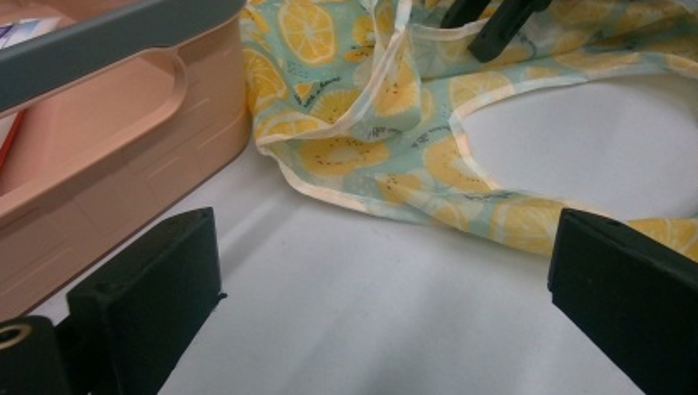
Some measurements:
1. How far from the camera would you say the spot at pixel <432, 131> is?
21.4 centimeters.
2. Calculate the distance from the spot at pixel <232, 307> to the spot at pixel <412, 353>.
7.3 centimeters.
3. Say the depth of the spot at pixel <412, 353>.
14.1 centimeters.
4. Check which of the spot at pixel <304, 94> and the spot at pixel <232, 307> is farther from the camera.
The spot at pixel <304, 94>.
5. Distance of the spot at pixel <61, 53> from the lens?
9.9 centimeters.
